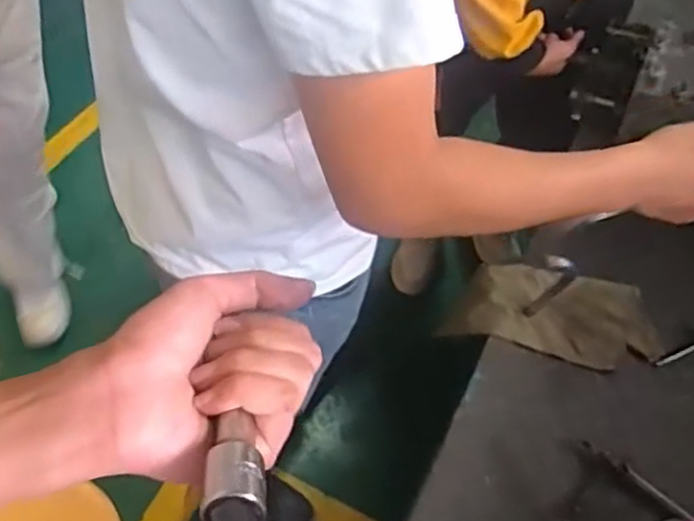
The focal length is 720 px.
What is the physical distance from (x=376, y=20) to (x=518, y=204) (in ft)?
0.72

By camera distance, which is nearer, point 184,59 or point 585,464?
point 184,59

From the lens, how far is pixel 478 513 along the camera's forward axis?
32.35 inches

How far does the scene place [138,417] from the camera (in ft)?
0.89

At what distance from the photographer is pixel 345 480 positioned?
62.17 inches

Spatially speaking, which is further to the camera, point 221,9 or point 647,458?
point 647,458

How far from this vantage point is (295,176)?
2.055 ft

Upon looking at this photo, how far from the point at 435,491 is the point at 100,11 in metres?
0.64

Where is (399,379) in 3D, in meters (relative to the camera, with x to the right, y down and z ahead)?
(0.116, 0.281, 1.725)

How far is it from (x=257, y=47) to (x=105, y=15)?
0.841ft

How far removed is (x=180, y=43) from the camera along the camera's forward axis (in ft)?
1.79

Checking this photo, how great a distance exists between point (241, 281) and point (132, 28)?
0.29 m

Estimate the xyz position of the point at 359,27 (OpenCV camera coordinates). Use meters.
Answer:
(0.006, -0.137, 0.428)

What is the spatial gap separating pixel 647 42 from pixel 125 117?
809 millimetres

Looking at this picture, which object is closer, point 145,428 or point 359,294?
point 145,428

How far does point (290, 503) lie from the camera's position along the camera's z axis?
1.61 meters

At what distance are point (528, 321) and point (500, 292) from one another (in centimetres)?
5.3

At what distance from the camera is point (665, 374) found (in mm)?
968

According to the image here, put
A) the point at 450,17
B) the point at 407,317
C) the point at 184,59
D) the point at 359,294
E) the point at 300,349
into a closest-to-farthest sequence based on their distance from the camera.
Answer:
the point at 300,349
the point at 450,17
the point at 184,59
the point at 359,294
the point at 407,317

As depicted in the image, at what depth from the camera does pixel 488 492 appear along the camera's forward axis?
840 millimetres

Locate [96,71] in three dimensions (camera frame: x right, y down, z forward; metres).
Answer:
(-0.270, -0.204, 0.742)

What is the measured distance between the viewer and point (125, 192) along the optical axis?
2.605ft

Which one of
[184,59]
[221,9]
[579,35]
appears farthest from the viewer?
[579,35]
